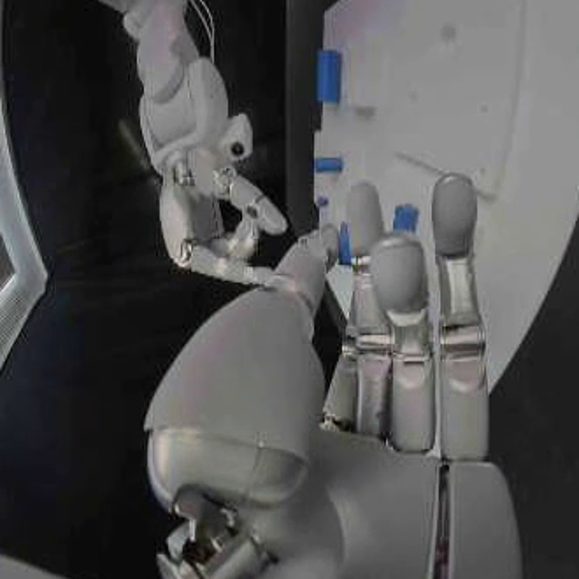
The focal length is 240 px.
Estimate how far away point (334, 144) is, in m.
0.32
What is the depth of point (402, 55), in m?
0.16
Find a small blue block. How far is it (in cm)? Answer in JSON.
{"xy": [327, 62], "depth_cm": 25.4}
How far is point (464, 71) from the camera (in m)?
0.11
